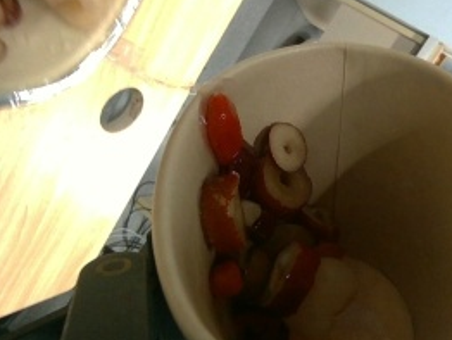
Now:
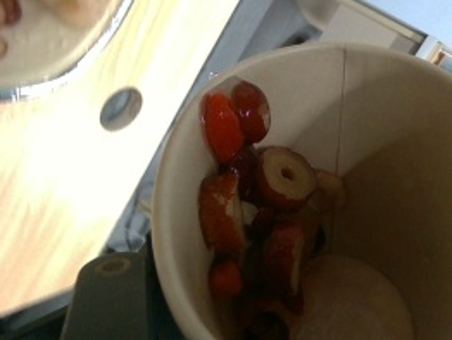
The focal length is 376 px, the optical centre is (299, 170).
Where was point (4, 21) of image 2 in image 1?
[3, 22]
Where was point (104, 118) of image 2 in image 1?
[104, 119]
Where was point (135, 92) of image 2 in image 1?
[136, 92]
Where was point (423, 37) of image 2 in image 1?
[424, 37]
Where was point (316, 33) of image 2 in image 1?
[317, 33]
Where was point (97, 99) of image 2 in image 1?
[97, 100]
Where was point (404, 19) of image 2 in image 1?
[405, 20]
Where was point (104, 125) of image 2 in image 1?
[104, 126]
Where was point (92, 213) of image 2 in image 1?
[91, 214]
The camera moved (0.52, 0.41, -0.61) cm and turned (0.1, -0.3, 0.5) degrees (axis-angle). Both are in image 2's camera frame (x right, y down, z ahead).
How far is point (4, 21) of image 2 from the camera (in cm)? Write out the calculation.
Match in image 1: (3, 22)
Lens distortion: small
Corrected for the turn = (3, 22) rotated by (-0.1, 0.3, -0.5) degrees = (5, 26)
Parallax in y = 26 − 21 = 5 px, too small to triangulate
Estimated depth ≈ 12.7 cm
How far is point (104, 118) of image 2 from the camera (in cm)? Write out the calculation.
Match in image 1: (104, 119)
Lens distortion: small
Corrected for the turn = (104, 119) rotated by (-0.1, 0.3, -0.5) degrees = (106, 121)
Parallax in y = 121 − 118 = 3 px, too small to triangulate
Estimated depth ≈ 34.8 cm
